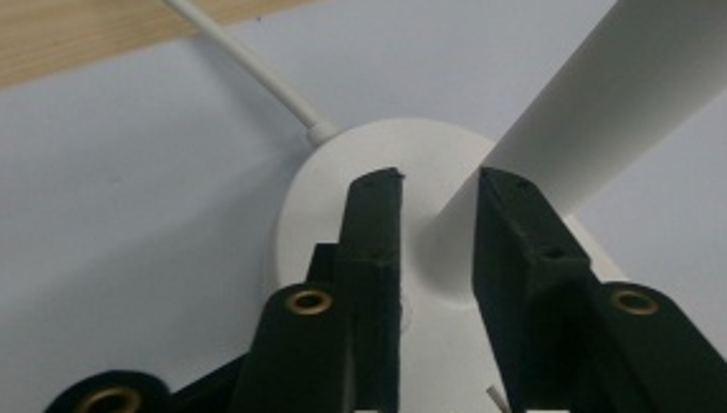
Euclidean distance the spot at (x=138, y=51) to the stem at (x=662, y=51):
178 mm
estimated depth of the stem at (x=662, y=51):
77 mm
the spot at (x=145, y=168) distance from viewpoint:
179 mm
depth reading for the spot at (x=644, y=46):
79 mm
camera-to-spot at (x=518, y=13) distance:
276 mm
